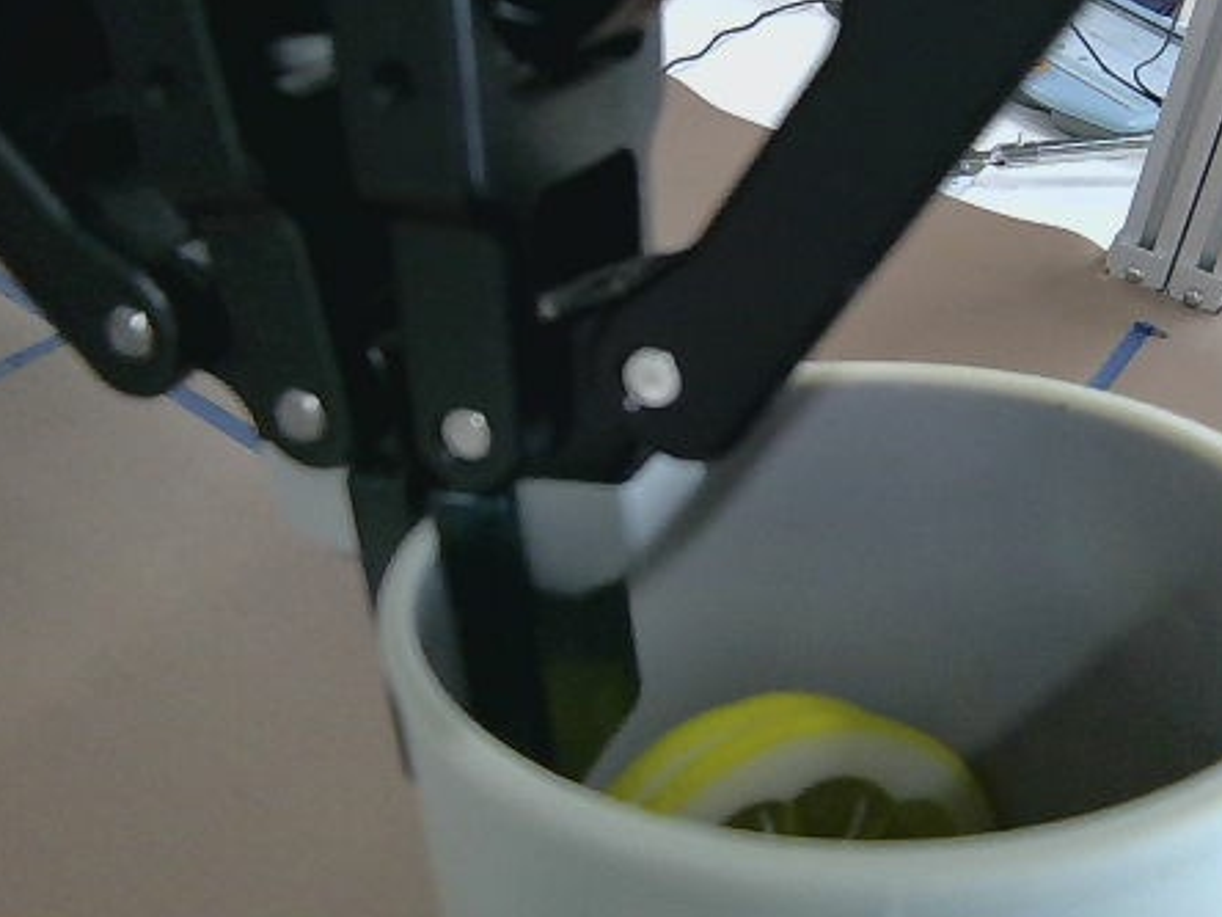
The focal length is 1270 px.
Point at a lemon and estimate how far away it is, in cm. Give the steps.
Location: (802, 766)
Endpoints: (641, 756), (974, 773)
Size in pixels = sqrt((974 - 641)^2 + (773 - 756)^2) = 333 px
True size: about 4.4 cm
Depth = focal length * true size / size in pixels = 1270 * 4.4 / 333 = 16.8 cm
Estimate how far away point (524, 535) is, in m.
0.136
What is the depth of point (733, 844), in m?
0.094
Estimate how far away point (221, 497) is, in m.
0.510
